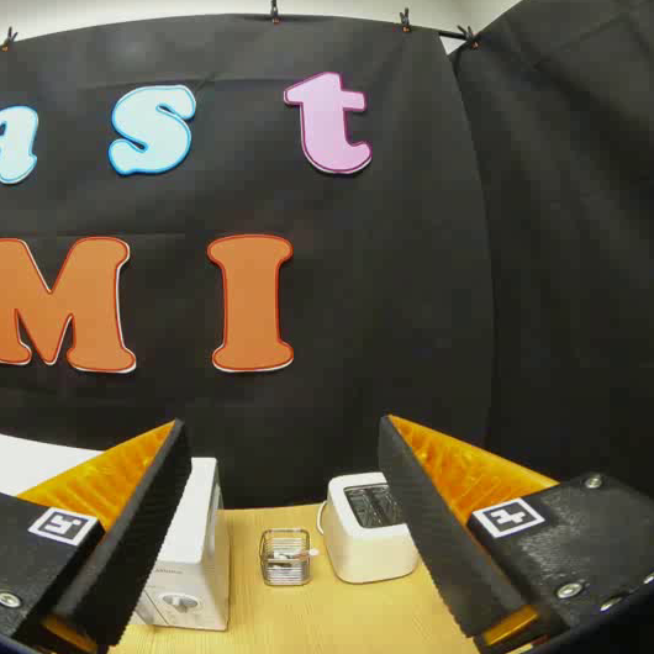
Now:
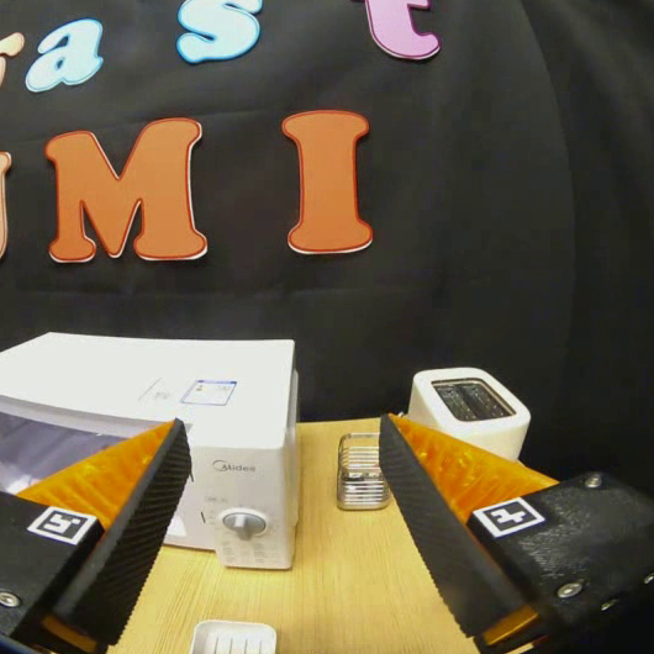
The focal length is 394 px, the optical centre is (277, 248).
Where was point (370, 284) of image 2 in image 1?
[290, 398]
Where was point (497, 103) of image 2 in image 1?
[425, 215]
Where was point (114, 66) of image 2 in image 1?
[47, 168]
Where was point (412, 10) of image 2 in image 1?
[348, 115]
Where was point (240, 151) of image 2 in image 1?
[166, 272]
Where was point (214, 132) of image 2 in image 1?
[141, 253]
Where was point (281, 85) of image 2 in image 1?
[210, 201]
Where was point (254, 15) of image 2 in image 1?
[187, 121]
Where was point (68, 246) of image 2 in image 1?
[5, 348]
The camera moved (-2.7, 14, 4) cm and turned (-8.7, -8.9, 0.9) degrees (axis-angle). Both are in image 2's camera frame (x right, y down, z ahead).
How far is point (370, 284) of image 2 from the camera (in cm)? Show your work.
In image 1: (290, 398)
Lens distortion: too large to triangulate
Estimated depth ≈ 68.8 cm
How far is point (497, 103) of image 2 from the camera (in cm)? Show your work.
In image 1: (425, 215)
Lens distortion: too large to triangulate
Estimated depth ≈ 67.5 cm
